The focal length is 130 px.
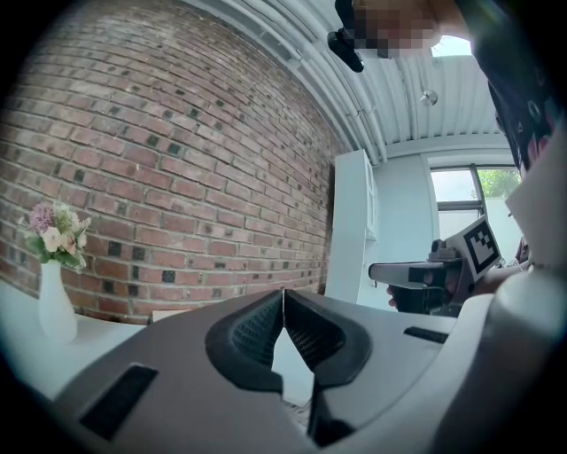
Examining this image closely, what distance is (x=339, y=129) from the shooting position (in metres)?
1.49

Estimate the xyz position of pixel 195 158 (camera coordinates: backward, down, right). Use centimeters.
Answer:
(-41.1, -24.1, -31.7)

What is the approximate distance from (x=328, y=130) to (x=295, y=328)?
65.44 inches

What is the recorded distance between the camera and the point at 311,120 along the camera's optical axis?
100.1cm

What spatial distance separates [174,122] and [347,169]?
119.3 centimetres

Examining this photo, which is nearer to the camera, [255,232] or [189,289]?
[189,289]

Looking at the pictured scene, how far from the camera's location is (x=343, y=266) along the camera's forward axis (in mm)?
912

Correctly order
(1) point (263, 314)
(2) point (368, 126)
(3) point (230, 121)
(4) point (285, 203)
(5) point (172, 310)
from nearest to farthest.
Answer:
(1) point (263, 314), (5) point (172, 310), (3) point (230, 121), (4) point (285, 203), (2) point (368, 126)

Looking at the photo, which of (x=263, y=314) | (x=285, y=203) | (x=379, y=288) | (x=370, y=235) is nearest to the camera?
(x=263, y=314)

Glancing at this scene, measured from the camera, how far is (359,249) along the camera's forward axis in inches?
33.78

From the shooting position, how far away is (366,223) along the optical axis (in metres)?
0.86

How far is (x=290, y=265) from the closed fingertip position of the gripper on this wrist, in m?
0.69

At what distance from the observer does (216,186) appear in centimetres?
47.5

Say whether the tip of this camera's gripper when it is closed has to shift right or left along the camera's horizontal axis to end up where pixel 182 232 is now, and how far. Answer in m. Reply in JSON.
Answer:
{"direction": "left", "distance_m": 0.342}

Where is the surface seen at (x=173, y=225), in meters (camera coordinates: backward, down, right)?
(-0.368, 0.004, -0.356)

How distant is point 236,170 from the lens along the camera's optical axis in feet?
1.75

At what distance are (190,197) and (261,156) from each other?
1.297 ft

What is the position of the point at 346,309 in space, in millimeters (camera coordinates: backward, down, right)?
(-64, 49, 36)

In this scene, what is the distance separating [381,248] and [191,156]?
7.220ft

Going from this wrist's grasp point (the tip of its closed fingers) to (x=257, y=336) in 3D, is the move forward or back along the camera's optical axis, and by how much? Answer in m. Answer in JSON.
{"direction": "back", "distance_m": 0.045}

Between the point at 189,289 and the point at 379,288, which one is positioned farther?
the point at 379,288

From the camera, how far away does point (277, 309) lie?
92mm

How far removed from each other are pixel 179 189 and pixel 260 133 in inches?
19.07

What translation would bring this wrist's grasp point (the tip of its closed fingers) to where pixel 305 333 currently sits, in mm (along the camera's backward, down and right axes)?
(40, 16, 6)

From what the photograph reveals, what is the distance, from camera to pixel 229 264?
51.0cm

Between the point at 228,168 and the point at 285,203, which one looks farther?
the point at 285,203

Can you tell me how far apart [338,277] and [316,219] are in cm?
46.3
